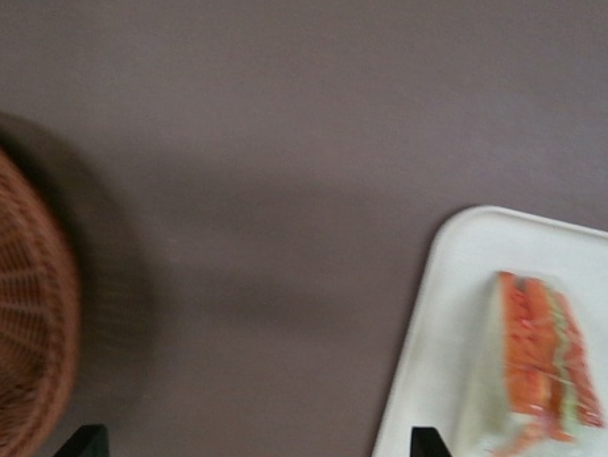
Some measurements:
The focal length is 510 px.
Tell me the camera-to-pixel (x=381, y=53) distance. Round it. 33 centimetres
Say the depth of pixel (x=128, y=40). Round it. 35 centimetres
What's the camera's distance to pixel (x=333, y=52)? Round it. 33 centimetres
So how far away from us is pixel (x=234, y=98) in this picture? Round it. 35 centimetres
